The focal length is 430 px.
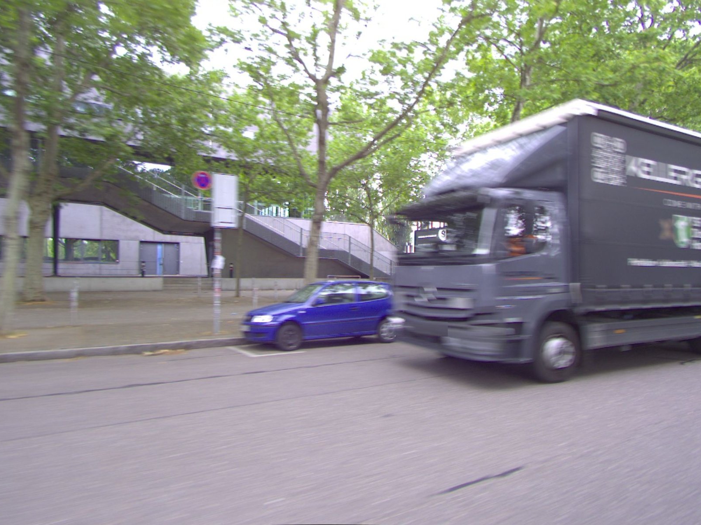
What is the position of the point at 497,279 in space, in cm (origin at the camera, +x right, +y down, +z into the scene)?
(198, 23, 595)

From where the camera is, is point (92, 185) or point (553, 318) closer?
point (553, 318)

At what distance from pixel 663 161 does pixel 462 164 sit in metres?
3.13

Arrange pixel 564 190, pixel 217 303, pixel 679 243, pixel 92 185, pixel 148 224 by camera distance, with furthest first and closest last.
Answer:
pixel 148 224 → pixel 92 185 → pixel 217 303 → pixel 679 243 → pixel 564 190

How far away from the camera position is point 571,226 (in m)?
6.39

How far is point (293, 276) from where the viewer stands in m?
27.0

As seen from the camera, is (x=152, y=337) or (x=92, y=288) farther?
(x=92, y=288)

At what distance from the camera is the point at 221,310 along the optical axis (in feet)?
45.0

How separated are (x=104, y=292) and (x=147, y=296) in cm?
293

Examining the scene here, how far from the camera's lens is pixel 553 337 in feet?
20.2

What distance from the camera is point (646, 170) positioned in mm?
7119

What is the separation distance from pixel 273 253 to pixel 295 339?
19.7 metres

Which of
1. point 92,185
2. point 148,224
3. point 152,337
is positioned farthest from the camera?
point 148,224

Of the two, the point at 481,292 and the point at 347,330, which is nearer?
the point at 481,292

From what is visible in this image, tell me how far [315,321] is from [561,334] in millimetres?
4602

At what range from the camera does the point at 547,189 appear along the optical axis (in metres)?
7.10

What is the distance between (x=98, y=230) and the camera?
31.5 metres

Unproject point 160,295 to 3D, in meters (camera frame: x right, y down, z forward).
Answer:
(-8.17, 1.36, 18.09)

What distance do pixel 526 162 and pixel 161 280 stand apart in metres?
21.7

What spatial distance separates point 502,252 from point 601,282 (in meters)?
1.66

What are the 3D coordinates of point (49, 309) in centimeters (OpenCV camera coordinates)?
(-914, 139, 1260)

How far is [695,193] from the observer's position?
785 centimetres

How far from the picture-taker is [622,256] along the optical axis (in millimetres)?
6690
